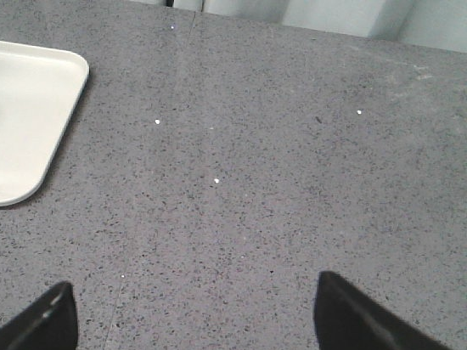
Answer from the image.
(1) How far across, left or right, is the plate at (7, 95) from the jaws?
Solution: 7.9 in to the left
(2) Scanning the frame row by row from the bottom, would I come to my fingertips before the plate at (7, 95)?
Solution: yes
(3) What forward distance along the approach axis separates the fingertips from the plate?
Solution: 14.2 in
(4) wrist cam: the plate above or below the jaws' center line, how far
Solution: 0.5 in up
